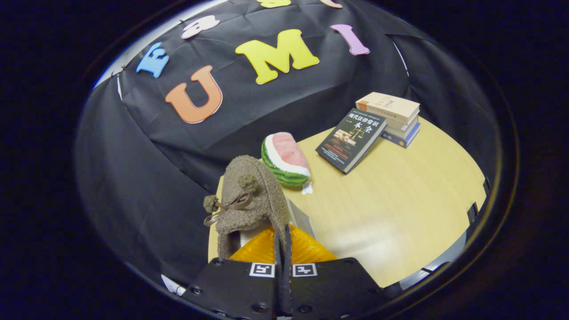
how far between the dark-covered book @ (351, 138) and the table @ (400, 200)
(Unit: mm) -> Close to 302 mm.
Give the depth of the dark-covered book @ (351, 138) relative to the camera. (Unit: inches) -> It's about 19.1 in away.
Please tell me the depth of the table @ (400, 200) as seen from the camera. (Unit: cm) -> Close to 30.4 cm.
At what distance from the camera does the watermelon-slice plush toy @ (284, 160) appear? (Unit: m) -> 0.458 m from the camera.
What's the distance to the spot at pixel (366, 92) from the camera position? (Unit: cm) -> Roughly 67.7 cm.
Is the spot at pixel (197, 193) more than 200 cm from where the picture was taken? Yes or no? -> No
